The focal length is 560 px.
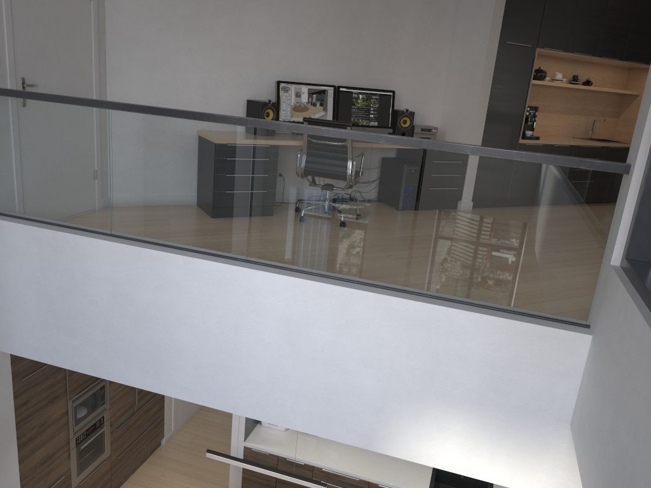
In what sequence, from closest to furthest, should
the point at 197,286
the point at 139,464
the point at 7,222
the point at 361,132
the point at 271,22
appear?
the point at 361,132 → the point at 197,286 → the point at 7,222 → the point at 271,22 → the point at 139,464

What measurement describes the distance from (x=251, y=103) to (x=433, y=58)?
93.4 inches

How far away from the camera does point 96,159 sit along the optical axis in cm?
373

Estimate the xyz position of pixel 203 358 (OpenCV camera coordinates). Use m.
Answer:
(-0.82, 0.76, 3.76)

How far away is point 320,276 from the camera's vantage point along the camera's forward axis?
346 cm

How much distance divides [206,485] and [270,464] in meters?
1.08

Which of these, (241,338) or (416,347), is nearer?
(416,347)

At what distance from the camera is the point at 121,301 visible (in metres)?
3.84

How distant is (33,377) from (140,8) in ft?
10.9

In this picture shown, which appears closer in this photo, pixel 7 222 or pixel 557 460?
pixel 557 460

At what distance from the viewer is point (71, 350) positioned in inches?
161

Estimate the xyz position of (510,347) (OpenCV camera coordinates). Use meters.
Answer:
(1.03, 0.58, 3.13)

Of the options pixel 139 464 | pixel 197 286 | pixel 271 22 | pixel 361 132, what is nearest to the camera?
pixel 361 132

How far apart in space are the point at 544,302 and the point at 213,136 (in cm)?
215

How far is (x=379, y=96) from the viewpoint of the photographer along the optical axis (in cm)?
622

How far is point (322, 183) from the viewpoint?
3.31 metres

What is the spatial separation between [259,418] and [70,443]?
271cm

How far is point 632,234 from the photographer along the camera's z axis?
2.75 m

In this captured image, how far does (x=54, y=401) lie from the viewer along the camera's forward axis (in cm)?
509

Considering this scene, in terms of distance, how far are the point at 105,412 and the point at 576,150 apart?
647 cm

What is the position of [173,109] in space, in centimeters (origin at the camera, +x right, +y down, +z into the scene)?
(-93, -82, 345)

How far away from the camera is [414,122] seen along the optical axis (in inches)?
265

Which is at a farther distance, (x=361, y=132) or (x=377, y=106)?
(x=377, y=106)
